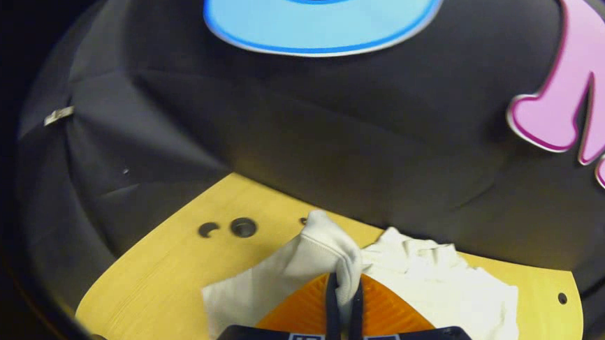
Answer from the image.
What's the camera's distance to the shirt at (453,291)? 283 mm
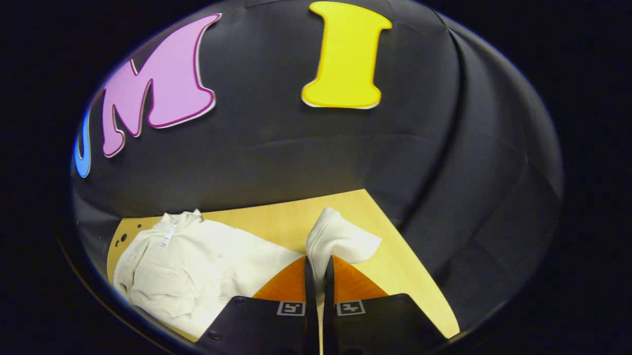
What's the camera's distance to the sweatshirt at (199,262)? 267 mm
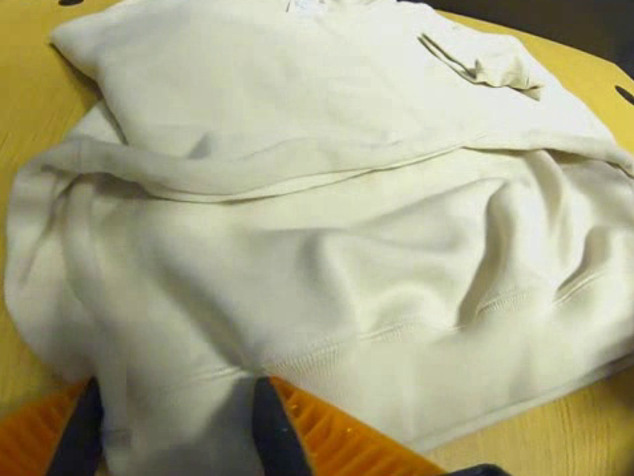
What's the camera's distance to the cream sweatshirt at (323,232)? 181 mm
